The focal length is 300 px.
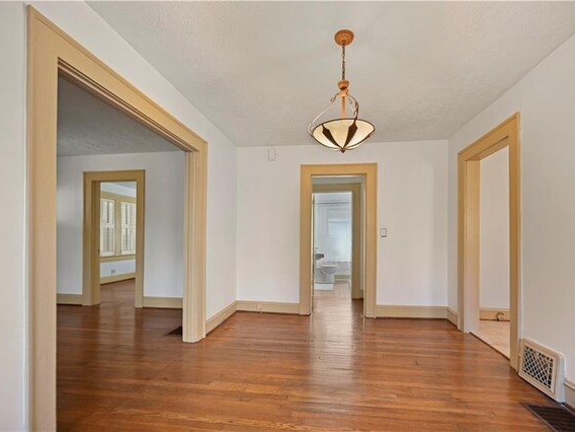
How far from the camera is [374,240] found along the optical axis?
4326 millimetres

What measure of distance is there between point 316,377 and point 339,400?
0.36m

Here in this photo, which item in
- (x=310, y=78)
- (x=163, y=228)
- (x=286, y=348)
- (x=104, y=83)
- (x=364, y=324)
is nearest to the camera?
(x=104, y=83)

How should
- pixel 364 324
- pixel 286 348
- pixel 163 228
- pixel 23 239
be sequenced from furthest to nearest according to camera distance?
pixel 163 228, pixel 364 324, pixel 286 348, pixel 23 239

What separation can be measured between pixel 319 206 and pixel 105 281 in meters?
5.51

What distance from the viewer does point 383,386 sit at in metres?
2.34

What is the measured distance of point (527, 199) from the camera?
7.92ft

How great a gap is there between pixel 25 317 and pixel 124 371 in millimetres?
1494

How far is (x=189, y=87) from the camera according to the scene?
2789mm

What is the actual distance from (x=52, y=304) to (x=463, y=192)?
159 inches

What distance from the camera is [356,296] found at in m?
5.50

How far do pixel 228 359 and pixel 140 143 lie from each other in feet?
11.0

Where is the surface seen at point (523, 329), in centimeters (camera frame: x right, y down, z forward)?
(199, 95, 248)

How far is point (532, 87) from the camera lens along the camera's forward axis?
2.38 m

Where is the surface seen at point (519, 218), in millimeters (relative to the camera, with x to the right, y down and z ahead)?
(1981, 21, 2514)

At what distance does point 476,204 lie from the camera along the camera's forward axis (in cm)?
362

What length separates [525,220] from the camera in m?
2.45

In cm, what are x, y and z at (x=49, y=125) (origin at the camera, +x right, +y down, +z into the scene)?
(-120, -46, 156)

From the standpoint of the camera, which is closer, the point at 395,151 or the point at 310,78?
the point at 310,78

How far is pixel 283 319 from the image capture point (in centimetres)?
420

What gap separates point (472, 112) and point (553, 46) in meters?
1.17

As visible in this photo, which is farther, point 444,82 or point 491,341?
point 491,341

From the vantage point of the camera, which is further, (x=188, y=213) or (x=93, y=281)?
(x=93, y=281)
